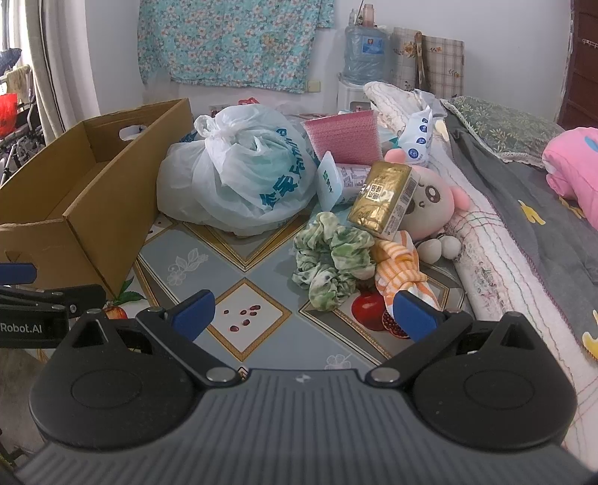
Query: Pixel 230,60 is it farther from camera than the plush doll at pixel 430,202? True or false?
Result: true
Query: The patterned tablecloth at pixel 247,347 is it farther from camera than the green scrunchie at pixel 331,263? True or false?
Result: false
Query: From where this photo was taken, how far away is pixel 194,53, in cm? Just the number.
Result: 148.0
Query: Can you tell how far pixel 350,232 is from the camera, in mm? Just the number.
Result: 255
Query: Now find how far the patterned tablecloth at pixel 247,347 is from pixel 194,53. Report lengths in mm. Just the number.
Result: 1900
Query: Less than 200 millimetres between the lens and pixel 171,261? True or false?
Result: false
